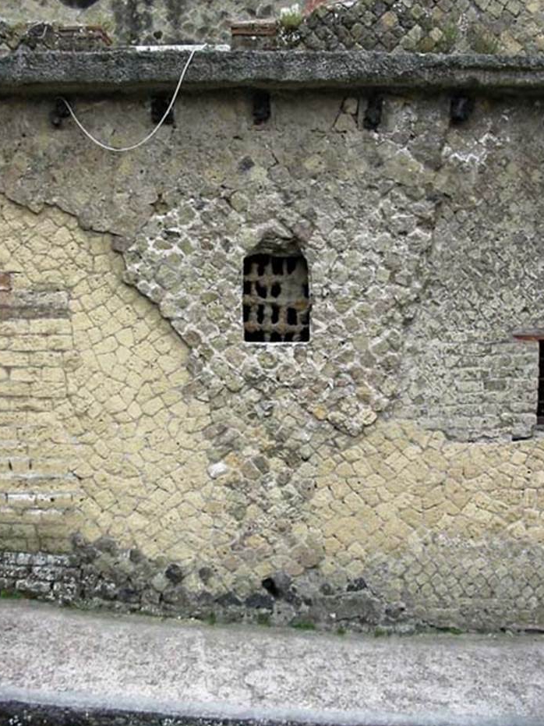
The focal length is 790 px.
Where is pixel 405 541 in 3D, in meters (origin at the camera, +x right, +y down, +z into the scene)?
(1.01, 1.35, 6.04)

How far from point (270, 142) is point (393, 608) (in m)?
3.62

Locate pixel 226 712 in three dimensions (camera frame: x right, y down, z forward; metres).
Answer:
(-0.28, 2.16, 4.94)

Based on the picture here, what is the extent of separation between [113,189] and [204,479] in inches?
89.3

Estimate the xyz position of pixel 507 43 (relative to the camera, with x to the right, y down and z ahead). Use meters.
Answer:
(1.71, -2.31, 5.69)

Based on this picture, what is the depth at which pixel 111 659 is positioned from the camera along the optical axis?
5.42 metres

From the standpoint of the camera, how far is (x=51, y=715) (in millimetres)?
4924

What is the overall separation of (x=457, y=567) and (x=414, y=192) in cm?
284

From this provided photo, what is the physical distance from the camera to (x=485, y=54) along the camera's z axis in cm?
553

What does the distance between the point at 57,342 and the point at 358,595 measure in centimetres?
299

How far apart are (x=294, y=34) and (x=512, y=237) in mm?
2167

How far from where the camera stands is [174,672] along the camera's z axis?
209 inches

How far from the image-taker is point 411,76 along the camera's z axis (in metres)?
5.50

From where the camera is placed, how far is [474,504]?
604cm

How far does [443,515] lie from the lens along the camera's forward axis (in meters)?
6.04

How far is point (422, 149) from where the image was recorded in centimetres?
573

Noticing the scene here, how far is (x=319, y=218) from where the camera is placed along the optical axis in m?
5.81

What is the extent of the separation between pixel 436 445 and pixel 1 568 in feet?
11.4
